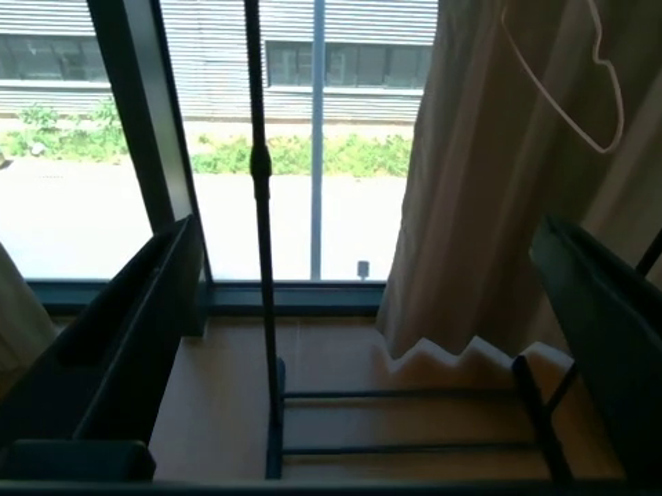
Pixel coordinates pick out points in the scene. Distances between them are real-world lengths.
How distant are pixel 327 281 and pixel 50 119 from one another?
912mm

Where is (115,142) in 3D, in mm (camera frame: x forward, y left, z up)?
(1157, 551, 269)

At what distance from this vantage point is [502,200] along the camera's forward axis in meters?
1.028

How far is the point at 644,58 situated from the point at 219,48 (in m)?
0.873

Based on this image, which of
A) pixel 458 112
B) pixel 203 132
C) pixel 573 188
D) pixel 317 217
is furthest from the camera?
pixel 317 217

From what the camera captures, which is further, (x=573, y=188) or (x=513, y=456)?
(x=513, y=456)

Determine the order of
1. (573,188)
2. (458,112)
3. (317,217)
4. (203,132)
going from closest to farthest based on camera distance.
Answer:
(458,112)
(573,188)
(203,132)
(317,217)

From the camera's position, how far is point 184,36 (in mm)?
1024

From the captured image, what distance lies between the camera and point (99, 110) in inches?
43.17

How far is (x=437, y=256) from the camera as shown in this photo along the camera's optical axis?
1.158 meters

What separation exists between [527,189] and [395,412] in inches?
28.46

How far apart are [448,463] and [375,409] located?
241mm

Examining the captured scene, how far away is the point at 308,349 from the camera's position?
56.68 inches

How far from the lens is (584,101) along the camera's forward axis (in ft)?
2.946

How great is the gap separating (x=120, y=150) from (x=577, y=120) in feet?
3.551

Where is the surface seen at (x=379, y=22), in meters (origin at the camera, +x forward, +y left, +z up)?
(0.990, -0.107, 0.495)

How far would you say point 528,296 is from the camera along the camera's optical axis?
127.2 cm

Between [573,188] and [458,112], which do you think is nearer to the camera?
[458,112]

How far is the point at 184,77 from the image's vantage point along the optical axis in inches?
42.97

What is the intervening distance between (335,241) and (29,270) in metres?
1.000

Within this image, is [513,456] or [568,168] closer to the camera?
[568,168]

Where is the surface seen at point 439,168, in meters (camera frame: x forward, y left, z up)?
(0.983, -0.235, 0.173)

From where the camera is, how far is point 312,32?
1.009 m
